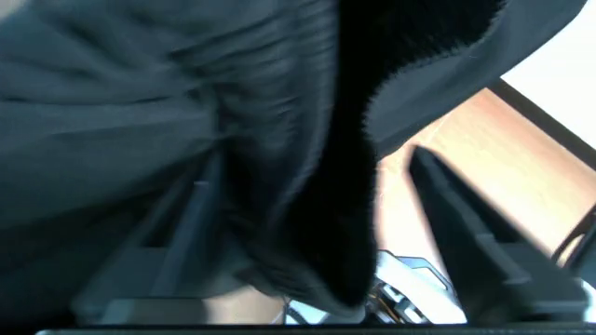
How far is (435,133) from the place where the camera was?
1.312 metres

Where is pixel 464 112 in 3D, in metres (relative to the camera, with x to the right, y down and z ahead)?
(0.749, -0.249, 1.347)

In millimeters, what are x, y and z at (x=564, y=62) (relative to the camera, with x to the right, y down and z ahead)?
(992, -389, 1114)

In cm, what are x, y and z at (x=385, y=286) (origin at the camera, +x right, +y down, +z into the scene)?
(28.5, 38.1, 97.1)

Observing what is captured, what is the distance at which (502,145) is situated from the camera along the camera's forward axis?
1312mm

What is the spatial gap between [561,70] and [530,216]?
57.6cm

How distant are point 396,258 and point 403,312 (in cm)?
18.5

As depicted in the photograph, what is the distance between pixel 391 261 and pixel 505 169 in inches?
29.40

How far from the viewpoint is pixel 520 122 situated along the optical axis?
1.350 meters

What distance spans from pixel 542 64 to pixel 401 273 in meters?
0.998

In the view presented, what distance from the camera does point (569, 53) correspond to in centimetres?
108.6

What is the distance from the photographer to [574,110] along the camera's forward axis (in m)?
1.200

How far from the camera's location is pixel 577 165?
4.275 feet

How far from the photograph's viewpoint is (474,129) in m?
1.328

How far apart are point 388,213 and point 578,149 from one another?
2.873ft

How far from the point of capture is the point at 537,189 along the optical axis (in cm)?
126.0

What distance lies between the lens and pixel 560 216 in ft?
4.040

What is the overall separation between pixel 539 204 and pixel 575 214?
148 millimetres
